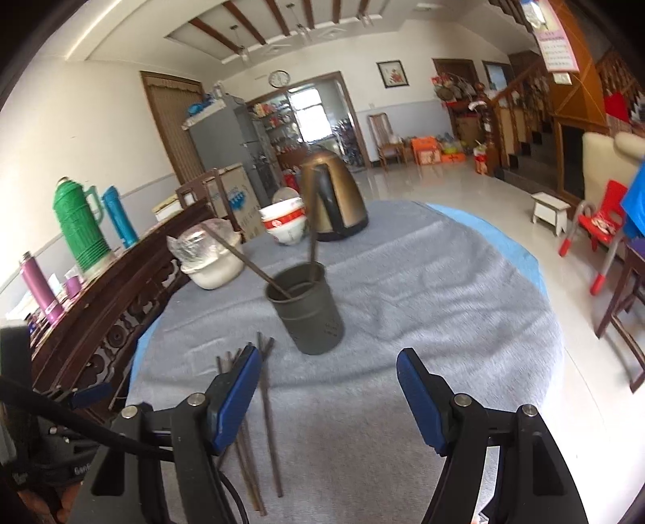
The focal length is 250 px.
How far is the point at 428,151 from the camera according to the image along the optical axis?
3445mm

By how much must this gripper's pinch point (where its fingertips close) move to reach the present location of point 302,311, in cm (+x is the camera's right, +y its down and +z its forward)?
(-2.8, -0.5, 15.1)

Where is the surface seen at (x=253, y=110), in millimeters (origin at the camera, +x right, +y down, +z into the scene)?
(-1340, -3199, 3608)

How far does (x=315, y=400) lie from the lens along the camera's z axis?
0.866 feet

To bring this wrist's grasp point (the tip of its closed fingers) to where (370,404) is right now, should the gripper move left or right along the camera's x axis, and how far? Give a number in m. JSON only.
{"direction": "right", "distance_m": 0.046}

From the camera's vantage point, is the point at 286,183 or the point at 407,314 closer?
the point at 407,314

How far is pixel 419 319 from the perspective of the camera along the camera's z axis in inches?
12.39

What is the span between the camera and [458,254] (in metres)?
0.40

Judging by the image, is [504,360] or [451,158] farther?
[451,158]

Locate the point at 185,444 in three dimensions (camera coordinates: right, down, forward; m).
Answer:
(-0.042, 0.048, 0.053)

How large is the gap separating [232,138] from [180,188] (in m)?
1.37

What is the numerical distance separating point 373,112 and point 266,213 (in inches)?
171.67

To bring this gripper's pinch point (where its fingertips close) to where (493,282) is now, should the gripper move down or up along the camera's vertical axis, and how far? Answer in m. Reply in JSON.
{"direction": "up", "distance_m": 0.039}

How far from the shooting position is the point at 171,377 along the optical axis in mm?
362

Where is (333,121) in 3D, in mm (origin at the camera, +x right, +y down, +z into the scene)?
(128, -3086, 3976)

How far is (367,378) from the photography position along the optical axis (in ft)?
0.88

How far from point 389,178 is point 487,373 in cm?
359.9

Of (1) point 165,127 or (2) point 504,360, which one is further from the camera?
(1) point 165,127

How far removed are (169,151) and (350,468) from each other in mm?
2943

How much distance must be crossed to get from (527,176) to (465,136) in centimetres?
239.7

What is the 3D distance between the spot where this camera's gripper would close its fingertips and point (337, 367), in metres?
0.18

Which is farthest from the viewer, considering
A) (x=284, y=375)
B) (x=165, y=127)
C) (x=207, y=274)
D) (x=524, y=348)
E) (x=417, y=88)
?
(x=417, y=88)

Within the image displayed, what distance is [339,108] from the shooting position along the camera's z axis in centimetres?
379.9

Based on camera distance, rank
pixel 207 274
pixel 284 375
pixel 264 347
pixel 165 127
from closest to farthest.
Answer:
pixel 284 375
pixel 264 347
pixel 207 274
pixel 165 127

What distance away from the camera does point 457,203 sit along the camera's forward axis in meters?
2.03

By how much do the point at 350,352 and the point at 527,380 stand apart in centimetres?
22.2

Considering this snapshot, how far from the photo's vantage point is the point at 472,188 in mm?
2239
